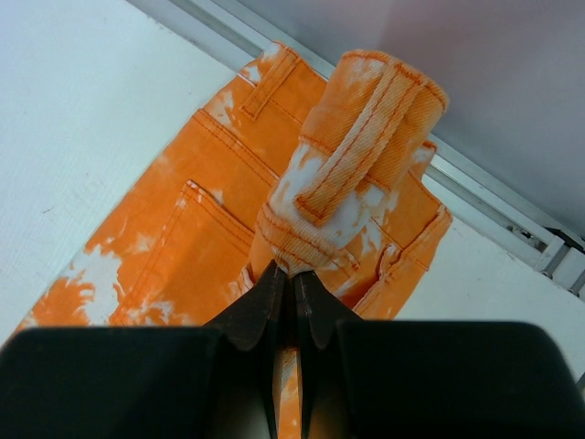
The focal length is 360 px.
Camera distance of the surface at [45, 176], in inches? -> 11.3
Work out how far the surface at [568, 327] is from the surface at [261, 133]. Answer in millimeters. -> 299
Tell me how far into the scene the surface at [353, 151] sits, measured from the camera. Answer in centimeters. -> 12.6
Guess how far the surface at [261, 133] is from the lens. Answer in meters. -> 0.282
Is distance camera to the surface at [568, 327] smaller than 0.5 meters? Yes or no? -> yes
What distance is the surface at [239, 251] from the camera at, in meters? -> 0.285
